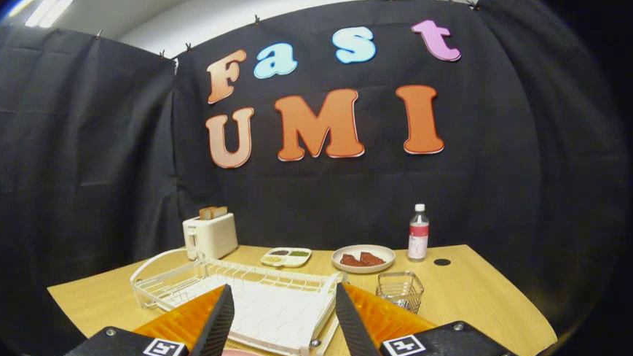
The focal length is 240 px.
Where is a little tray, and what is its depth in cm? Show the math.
Pixel: (285, 257)
Edges: (261, 257), (310, 257)
Apparent span = 310 − 261 = 49 px
True span ≈ 15.5 cm
Distance = focal length × true span / apparent span = 240 × 15.5 / 49 = 75.9 cm
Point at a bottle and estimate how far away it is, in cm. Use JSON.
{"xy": [418, 233], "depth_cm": 58.5}
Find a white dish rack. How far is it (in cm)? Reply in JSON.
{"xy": [253, 297], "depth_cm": 48.8}
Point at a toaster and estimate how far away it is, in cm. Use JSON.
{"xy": [210, 235], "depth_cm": 72.2}
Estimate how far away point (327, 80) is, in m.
0.885
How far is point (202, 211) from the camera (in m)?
0.795
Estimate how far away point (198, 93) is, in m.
1.210
